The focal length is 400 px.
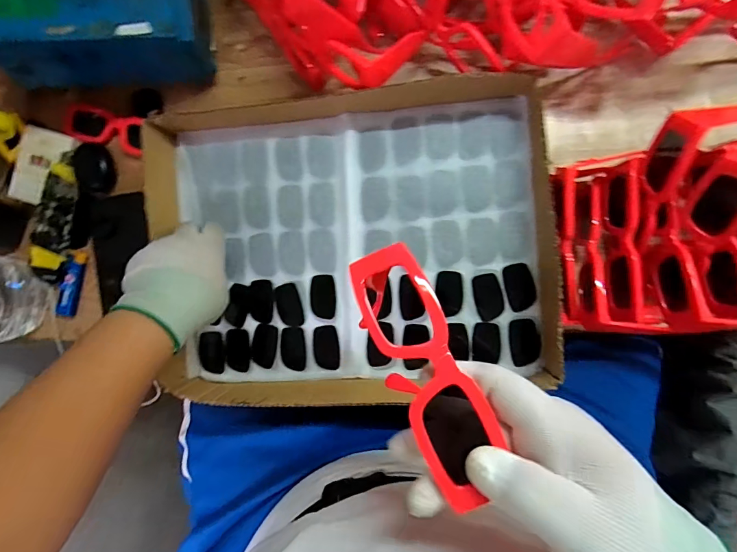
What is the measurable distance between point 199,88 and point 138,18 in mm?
89

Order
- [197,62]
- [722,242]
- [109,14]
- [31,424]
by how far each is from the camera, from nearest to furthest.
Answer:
[31,424], [722,242], [109,14], [197,62]

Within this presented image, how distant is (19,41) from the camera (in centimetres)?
37.2

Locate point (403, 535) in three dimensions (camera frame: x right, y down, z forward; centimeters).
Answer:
(2.5, 18.3, 27.9)

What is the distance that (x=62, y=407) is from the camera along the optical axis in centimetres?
26.6

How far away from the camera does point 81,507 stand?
0.282 m

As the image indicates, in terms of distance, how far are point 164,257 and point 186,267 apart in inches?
0.89

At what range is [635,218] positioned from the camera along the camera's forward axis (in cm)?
36.2

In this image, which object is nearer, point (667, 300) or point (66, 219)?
point (667, 300)

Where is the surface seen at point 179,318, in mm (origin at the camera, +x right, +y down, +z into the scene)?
(-160, 36, 338)

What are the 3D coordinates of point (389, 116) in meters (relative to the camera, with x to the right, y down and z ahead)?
(0.024, -0.179, 0.454)

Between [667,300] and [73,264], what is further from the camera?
[73,264]

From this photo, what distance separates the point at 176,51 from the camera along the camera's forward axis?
41.7 centimetres

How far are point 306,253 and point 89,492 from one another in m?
0.282

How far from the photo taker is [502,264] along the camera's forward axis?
431 millimetres

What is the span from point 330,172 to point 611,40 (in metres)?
0.324

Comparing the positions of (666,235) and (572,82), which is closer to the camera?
(666,235)

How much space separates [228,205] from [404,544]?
378 millimetres

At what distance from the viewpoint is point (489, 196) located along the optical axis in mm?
432

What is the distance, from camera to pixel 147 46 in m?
0.403

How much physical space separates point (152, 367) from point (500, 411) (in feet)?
0.856

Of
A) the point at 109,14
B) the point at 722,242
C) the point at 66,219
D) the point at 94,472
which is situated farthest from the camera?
the point at 66,219

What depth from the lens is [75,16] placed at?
1.239ft
